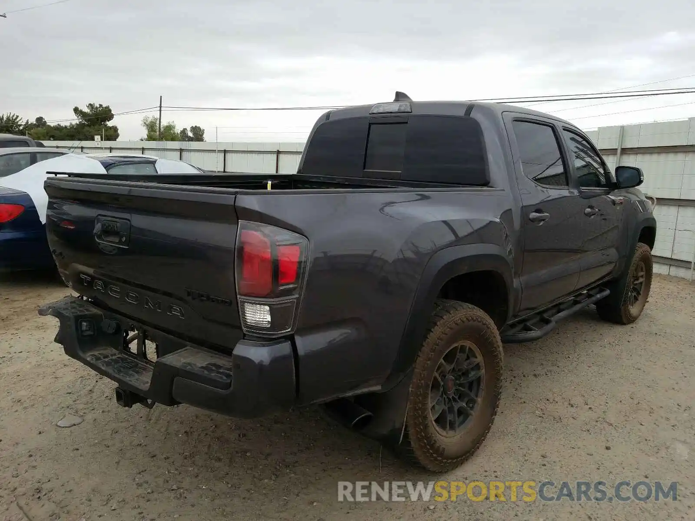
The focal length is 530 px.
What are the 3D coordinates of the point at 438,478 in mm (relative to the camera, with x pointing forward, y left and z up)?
(2830, -485, -1162)

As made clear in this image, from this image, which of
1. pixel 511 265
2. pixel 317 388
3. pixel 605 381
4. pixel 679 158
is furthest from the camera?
pixel 679 158

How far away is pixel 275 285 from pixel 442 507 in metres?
1.47

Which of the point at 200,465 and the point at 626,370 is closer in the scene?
the point at 200,465

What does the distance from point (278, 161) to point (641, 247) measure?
16.0 m

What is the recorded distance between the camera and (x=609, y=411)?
3615 mm

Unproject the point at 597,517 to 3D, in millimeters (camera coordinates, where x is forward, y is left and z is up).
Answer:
(2545, -1199, -1234)

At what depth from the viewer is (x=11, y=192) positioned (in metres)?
5.71

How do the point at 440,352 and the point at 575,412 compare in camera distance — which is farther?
the point at 575,412

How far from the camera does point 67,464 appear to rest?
284 centimetres

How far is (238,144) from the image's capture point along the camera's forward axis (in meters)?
22.6

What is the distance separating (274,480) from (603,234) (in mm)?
3271

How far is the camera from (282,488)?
271cm

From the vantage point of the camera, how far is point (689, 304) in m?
6.58

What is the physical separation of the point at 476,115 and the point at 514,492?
7.09ft

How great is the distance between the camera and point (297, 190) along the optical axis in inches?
82.1

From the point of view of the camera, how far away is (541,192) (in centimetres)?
350

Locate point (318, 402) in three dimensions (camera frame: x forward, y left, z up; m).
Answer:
(2.23, 0.12, -0.60)

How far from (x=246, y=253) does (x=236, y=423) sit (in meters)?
1.76

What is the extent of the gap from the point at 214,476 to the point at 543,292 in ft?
7.90

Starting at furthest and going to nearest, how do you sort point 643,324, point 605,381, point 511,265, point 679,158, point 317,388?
point 679,158, point 643,324, point 605,381, point 511,265, point 317,388

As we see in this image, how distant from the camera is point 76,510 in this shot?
248 centimetres
